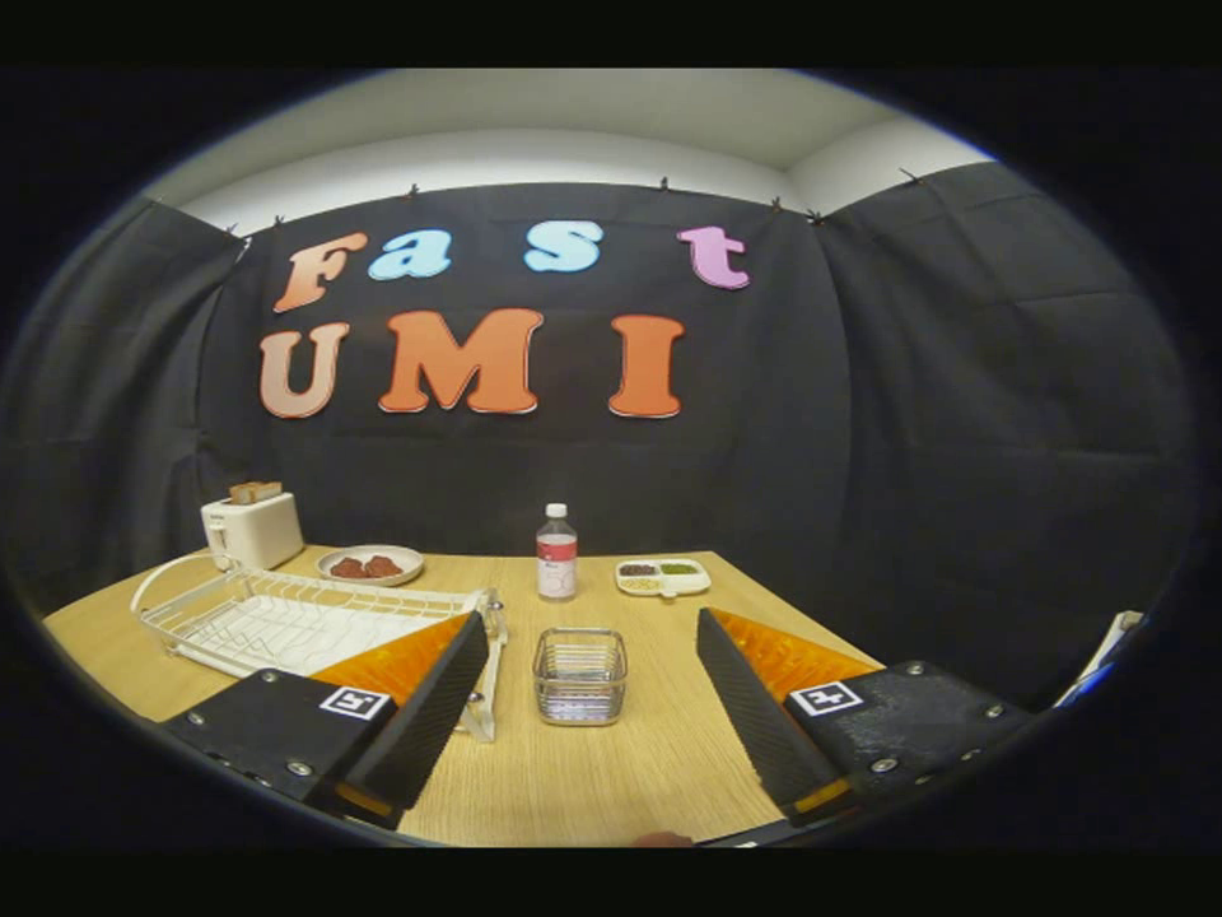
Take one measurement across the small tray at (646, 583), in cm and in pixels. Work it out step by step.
Physical span ≈ 15.3 cm
Edges: (616, 578), (709, 578)
Span in pixels = 709 − 616 = 93 px
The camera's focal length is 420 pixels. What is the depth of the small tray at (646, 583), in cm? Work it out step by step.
Distance = focal length × physical span / span in pixels = 420 × 15.3 / 93 = 69.1 cm
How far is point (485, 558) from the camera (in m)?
0.80
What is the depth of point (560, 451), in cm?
82.3
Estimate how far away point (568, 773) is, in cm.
24.5
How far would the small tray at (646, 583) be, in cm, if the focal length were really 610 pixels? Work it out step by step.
Distance = focal length × physical span / span in pixels = 610 × 15.3 / 93 = 100.4 cm
